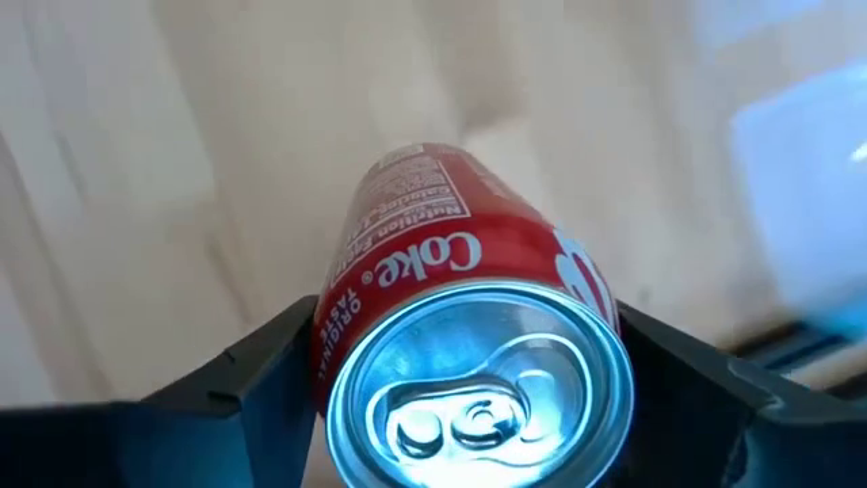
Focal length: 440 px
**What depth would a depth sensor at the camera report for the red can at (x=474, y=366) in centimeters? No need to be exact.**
8 cm.

